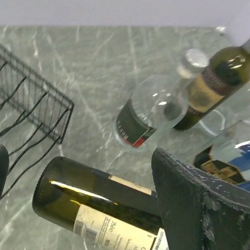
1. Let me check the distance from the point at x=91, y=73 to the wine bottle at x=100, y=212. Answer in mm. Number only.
391
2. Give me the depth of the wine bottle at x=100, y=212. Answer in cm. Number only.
25.1
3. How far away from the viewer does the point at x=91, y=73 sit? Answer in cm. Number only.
57.9
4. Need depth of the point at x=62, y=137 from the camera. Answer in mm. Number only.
467
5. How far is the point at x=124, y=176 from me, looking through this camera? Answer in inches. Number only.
19.2
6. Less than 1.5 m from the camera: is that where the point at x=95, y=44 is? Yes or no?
yes
